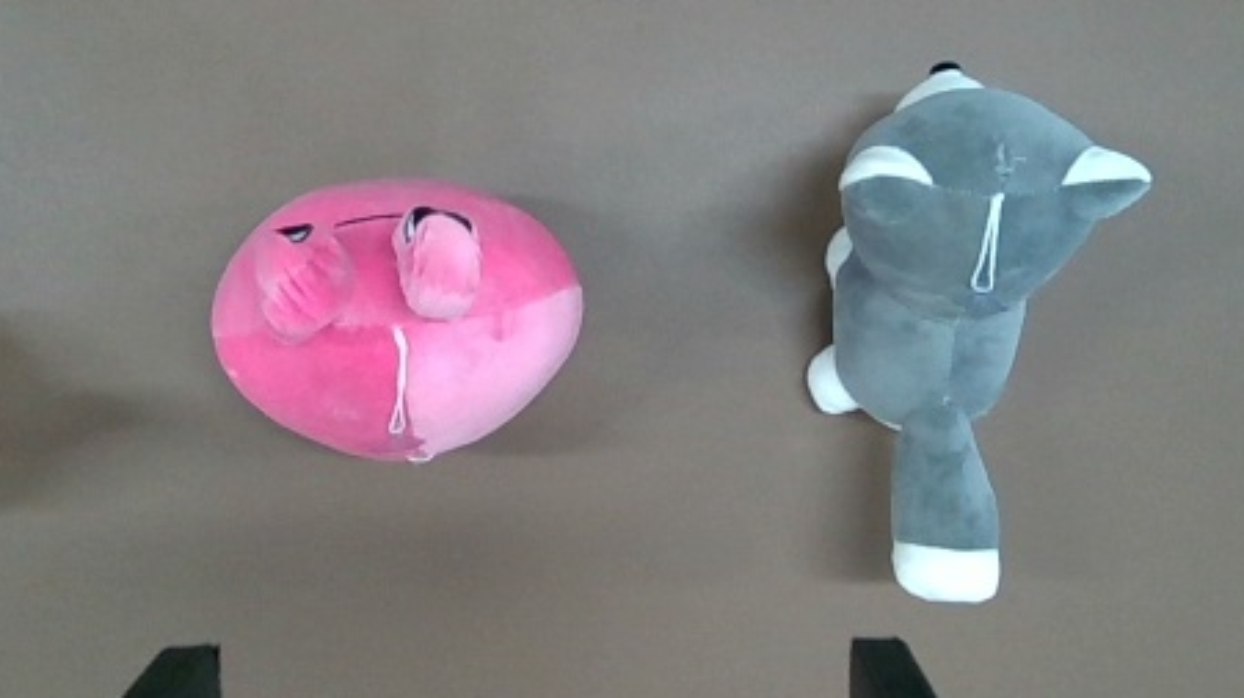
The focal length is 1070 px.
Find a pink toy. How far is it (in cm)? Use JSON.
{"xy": [395, 315], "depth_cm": 48.7}
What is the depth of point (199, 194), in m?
0.644
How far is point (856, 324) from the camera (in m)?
0.575
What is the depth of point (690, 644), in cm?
64.4
